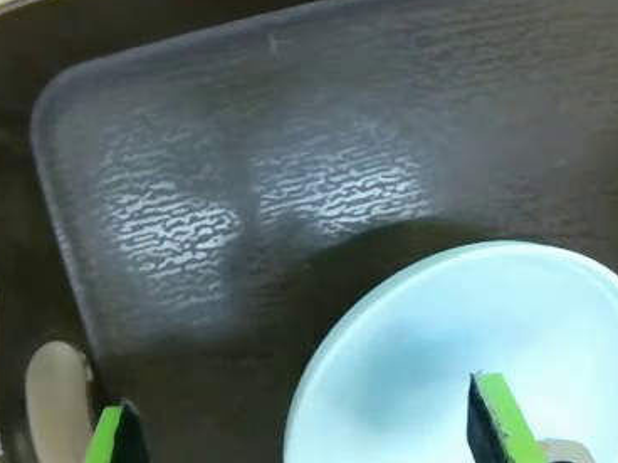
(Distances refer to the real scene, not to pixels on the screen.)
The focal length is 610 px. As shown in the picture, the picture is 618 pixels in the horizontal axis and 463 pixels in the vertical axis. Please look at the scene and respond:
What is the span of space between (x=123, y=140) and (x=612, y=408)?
170 mm

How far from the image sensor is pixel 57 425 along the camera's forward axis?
176mm

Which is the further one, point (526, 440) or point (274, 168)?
point (274, 168)

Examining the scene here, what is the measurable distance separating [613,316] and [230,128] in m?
0.128

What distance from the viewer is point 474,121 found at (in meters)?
0.200

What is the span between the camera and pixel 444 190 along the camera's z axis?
0.199 m

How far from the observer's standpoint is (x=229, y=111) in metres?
0.179

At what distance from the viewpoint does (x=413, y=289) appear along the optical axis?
0.530 ft

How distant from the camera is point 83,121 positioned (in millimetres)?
168

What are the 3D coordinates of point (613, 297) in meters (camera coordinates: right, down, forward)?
(0.088, 0.020, 0.162)

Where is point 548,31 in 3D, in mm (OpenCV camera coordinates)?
(89, -71, 203)

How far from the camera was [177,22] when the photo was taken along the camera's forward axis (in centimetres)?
17.0

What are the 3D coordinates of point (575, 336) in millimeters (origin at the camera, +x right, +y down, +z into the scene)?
(79, 32, 168)

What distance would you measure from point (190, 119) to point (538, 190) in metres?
0.123

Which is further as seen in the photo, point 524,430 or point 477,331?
point 477,331

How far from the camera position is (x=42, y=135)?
0.544 feet

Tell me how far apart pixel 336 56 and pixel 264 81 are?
2.5 centimetres

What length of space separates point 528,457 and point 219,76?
13.3cm

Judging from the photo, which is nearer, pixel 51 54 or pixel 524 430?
pixel 524 430

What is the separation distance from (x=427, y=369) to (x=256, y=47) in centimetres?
10.7

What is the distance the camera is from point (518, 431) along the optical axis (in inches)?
4.52
